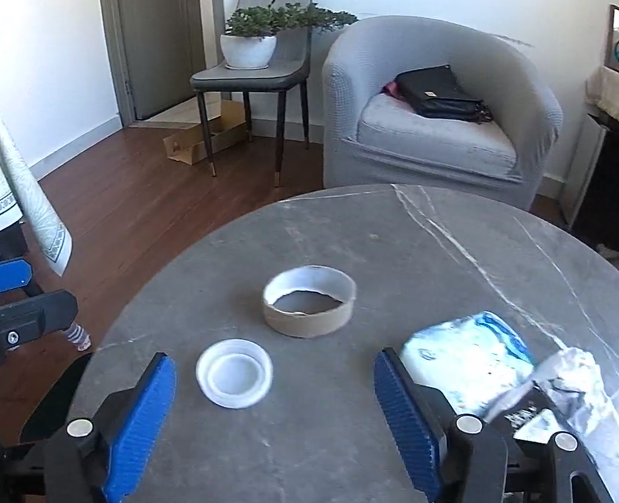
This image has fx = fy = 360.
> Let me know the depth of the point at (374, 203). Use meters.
0.336 meters
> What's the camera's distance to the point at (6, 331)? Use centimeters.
10.5 centimeters
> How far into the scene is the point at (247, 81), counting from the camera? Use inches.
46.0 inches
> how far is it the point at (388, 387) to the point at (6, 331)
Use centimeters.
14.8 centimeters
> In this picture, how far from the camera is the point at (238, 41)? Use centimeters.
117.1 centimeters
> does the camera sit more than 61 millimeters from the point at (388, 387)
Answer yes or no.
yes
